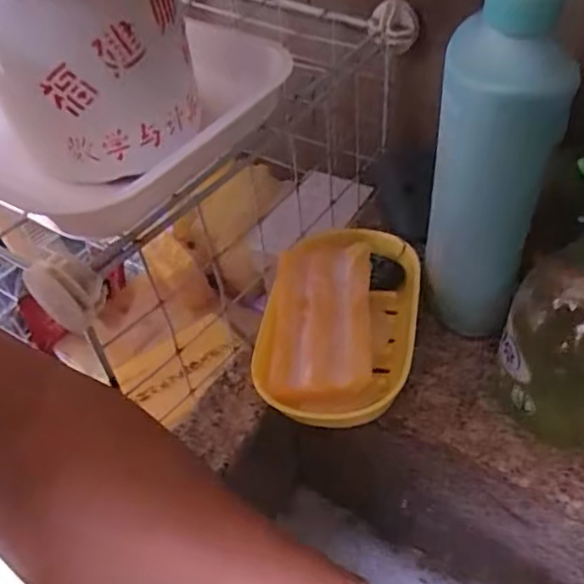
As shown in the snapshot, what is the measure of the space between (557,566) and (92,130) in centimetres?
39.8

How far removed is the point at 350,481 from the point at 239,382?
0.522 feet

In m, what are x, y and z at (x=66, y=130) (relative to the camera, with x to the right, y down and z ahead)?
(-0.105, -0.075, 0.300)

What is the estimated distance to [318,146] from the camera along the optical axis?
21.51 inches

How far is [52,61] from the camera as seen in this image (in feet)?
0.904

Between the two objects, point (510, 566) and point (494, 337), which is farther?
point (510, 566)

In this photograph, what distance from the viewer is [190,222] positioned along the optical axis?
1.822 ft

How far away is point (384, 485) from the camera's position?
45.1 centimetres

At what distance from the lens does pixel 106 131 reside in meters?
0.300

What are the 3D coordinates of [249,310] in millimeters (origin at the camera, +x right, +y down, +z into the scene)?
(-37, 17, 558)

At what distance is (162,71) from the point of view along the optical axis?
30.0 centimetres

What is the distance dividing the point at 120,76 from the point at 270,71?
10.0 centimetres

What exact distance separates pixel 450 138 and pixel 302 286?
0.413 ft

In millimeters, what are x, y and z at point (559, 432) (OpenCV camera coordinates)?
(157, 82, 341)

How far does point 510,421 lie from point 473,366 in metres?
0.045

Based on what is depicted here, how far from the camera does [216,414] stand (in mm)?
372

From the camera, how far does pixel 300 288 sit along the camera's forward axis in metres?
0.385

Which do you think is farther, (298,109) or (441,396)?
(298,109)

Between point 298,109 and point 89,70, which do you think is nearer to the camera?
point 89,70

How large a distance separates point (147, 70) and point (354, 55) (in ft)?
0.739

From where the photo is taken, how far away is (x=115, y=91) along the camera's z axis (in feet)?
0.955

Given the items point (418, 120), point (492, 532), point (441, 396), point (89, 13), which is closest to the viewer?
point (89, 13)

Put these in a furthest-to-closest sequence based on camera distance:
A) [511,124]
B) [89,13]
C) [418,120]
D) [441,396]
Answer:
[418,120] > [441,396] > [511,124] > [89,13]
